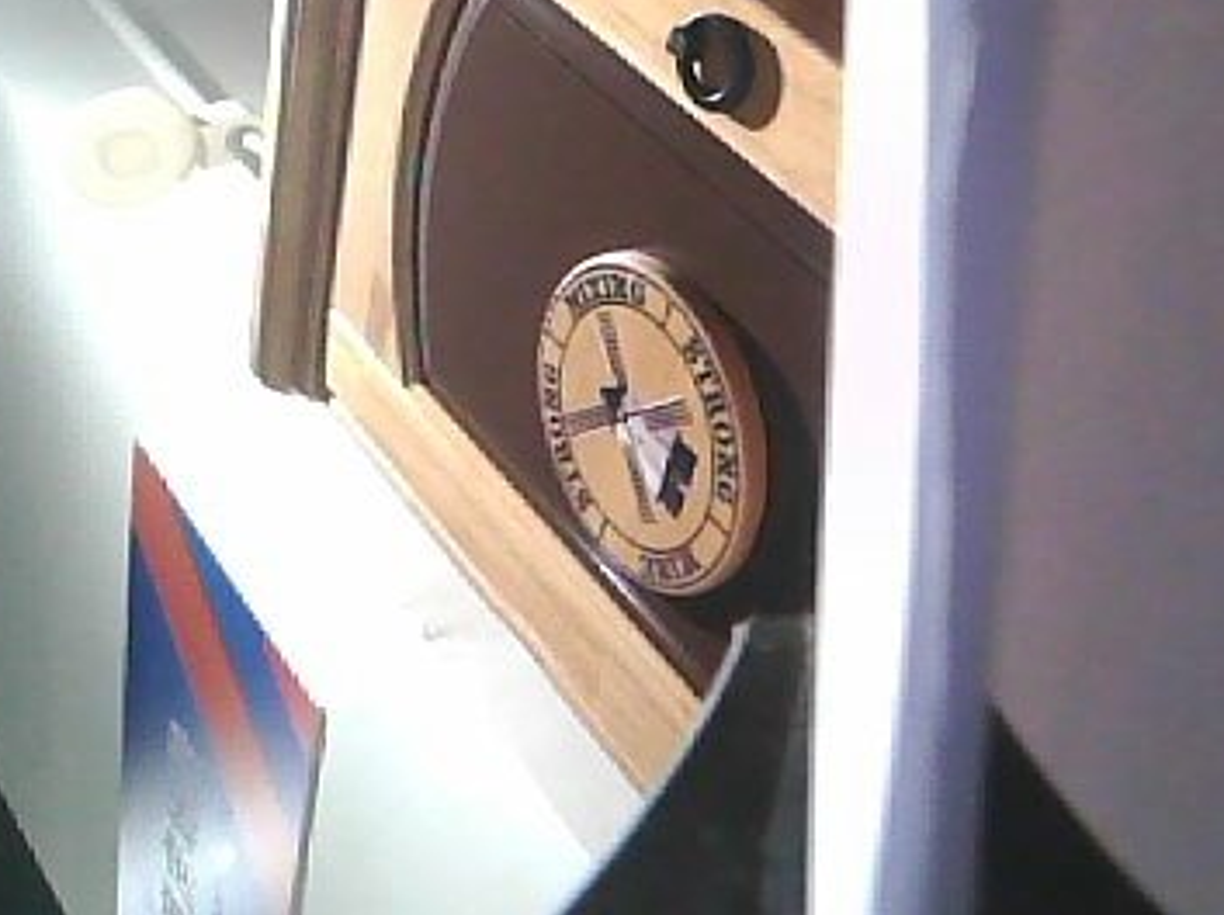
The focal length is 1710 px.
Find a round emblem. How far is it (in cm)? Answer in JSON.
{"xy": [653, 431], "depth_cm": 89.9}
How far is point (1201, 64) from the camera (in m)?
0.28
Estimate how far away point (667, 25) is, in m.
0.85
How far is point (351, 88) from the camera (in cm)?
113.8
